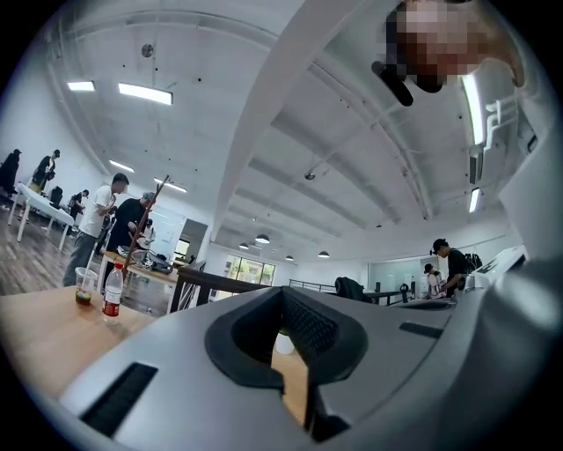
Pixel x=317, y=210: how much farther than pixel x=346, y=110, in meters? 3.39
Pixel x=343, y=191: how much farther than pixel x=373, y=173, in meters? 1.00
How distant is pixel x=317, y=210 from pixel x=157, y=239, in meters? 6.30
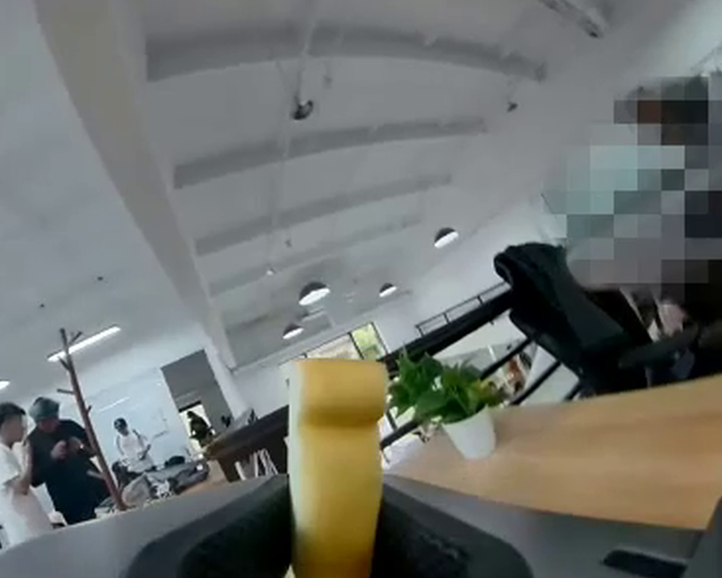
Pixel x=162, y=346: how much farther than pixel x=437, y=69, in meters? 1.06
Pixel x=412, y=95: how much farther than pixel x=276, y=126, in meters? 0.63
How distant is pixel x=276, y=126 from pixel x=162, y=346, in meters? 4.26
